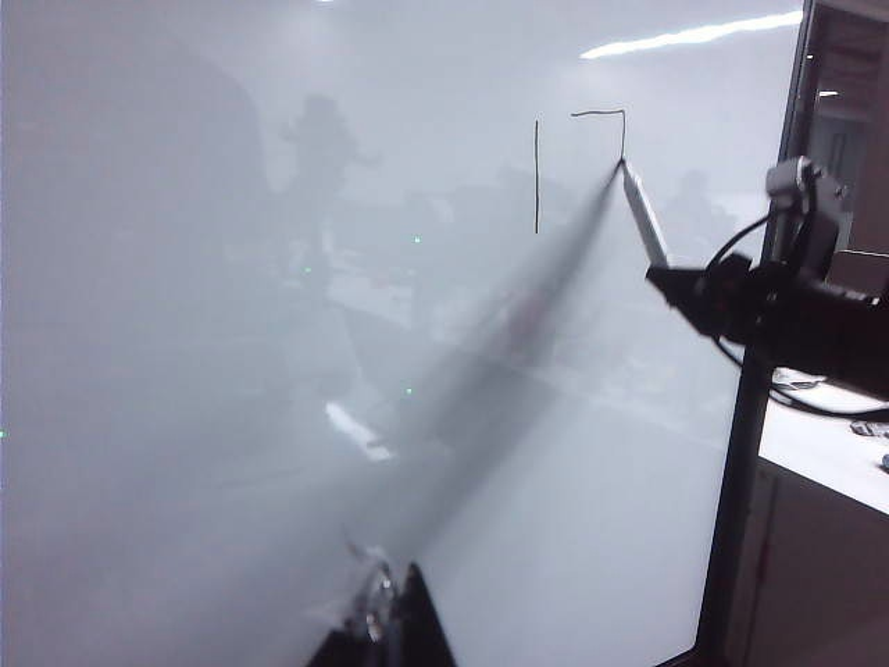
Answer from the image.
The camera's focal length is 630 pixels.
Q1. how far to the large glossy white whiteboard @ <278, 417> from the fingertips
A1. 13.4 in

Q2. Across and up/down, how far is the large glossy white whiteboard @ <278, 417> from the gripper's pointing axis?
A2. left by 4.4 in; down by 6.7 in

